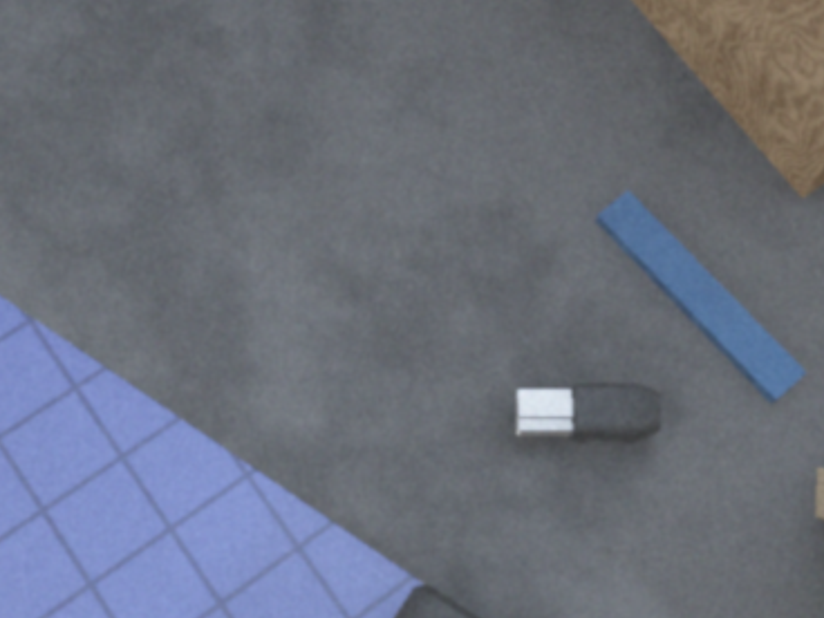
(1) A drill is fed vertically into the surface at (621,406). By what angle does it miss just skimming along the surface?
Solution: 90 deg.
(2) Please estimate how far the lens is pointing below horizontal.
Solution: 70 deg.
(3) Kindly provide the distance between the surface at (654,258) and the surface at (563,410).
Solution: 6cm.
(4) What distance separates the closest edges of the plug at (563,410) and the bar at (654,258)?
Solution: 3cm.
